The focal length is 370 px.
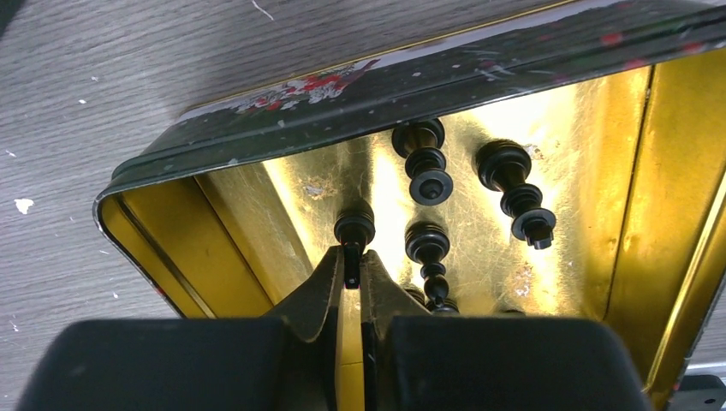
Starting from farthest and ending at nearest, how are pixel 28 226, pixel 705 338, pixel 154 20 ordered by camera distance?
pixel 705 338
pixel 28 226
pixel 154 20

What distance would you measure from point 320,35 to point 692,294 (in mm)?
151

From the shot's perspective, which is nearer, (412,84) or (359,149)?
(412,84)

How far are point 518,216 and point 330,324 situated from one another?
7.0 cm

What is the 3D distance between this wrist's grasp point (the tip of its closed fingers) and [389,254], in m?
0.03

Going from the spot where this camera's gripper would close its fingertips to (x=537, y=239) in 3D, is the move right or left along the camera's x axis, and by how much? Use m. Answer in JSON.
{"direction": "right", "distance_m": 0.055}

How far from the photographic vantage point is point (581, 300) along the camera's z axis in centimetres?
19.0

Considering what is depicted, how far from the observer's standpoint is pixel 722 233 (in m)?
0.10

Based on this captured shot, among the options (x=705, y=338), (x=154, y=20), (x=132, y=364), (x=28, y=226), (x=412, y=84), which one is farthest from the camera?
(x=705, y=338)

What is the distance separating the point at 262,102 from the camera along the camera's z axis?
11.3cm

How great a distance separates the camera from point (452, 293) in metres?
0.19

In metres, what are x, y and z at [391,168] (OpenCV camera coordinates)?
(0.013, -0.016, 0.147)

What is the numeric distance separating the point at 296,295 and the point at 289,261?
8.5 cm

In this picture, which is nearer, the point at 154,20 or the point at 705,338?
the point at 154,20

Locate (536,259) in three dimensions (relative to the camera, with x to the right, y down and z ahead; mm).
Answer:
(84, 23, 174)

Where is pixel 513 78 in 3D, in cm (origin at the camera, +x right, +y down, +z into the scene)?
(3.3, -2.8, 7.9)

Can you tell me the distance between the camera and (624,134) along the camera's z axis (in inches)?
5.32

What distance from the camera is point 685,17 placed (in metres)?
0.08

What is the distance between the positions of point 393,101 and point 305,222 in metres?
0.09

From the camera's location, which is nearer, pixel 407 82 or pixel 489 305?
pixel 407 82

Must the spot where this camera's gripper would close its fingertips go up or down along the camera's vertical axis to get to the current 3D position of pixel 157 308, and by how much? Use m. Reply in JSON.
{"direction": "down", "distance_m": 0.037}

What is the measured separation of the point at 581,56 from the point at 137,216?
0.401ft

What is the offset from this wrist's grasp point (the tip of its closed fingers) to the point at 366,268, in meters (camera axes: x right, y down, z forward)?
(0.006, 0.000, -0.033)

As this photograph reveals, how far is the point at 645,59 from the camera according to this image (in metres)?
0.07

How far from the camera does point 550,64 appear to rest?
0.256 ft

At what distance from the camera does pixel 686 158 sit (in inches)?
4.49

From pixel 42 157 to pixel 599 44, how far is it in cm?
19.5
